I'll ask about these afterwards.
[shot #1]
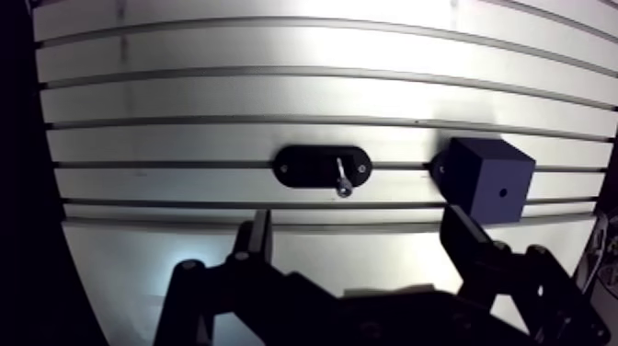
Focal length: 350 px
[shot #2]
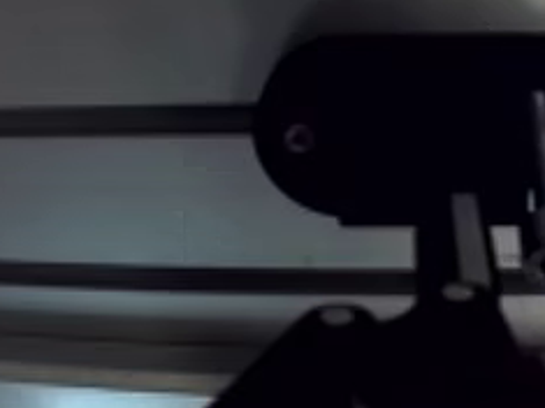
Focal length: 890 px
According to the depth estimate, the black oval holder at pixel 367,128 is 20.4 centimeters from the camera.
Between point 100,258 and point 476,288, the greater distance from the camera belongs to point 100,258.
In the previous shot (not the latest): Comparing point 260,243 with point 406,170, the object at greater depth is point 406,170.
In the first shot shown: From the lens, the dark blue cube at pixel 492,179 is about 31.6 centimeters away.
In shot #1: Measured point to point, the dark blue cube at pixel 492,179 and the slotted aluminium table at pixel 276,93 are 23.6 centimeters apart.
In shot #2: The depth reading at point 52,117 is 23.6 centimeters.
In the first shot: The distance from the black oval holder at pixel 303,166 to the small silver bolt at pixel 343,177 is 4.4 centimeters.
